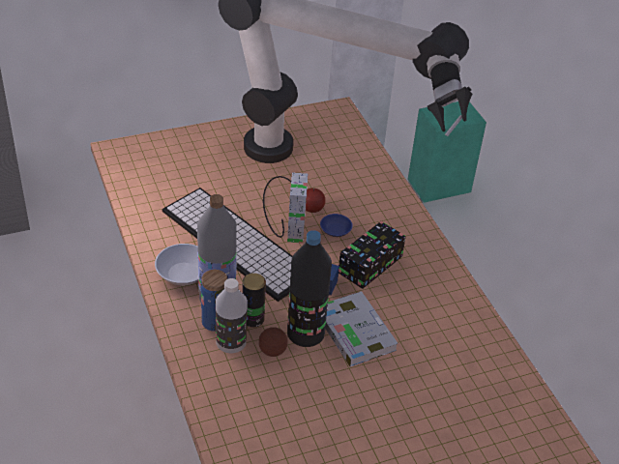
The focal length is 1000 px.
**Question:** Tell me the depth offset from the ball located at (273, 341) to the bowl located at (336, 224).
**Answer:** 1.2 feet.

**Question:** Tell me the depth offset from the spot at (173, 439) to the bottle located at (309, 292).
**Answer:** -3.0 feet.

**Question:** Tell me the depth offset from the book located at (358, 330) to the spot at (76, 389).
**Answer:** 3.0 feet.

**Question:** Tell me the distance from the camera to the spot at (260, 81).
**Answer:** 8.6 feet.

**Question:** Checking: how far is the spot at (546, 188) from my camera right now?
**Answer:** 13.4 feet.

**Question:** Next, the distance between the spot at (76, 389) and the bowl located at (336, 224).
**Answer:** 3.8 feet.

